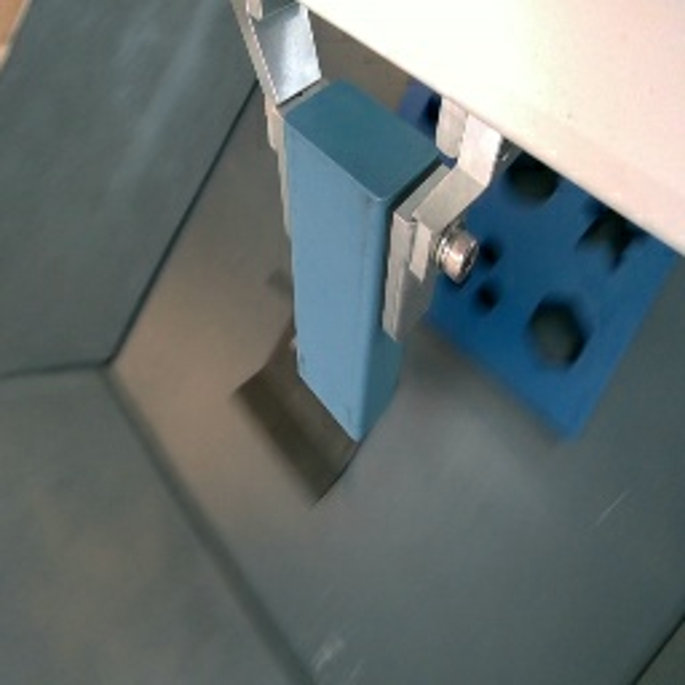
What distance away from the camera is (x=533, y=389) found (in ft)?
1.026

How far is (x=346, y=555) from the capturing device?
403mm

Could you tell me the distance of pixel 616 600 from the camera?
324 mm

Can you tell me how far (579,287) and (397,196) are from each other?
255 mm

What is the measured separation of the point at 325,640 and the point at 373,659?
4.9 centimetres

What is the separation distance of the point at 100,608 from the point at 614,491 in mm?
466

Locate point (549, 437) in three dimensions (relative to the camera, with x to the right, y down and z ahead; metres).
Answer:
(0.181, 0.060, 0.350)

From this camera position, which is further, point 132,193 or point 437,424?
point 132,193

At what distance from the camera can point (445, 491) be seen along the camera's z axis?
1.233ft

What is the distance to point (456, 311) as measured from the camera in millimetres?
337

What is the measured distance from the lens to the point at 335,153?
0.118 meters

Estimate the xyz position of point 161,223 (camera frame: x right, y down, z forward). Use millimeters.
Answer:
(-207, -107, 497)

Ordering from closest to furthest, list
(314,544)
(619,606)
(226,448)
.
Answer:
(619,606) → (314,544) → (226,448)

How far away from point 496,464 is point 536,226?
0.154 metres

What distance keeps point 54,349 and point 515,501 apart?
1.729 ft

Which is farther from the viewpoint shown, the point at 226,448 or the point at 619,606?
the point at 226,448

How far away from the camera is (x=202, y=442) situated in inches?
18.57

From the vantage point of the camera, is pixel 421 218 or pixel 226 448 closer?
pixel 421 218

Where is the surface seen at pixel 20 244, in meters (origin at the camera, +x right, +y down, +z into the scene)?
(-0.353, -0.082, 0.464)

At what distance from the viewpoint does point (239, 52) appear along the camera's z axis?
0.470 metres

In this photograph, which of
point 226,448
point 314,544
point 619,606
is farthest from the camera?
point 226,448

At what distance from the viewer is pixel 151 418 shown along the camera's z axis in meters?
0.501

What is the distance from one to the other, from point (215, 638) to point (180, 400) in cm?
19.6
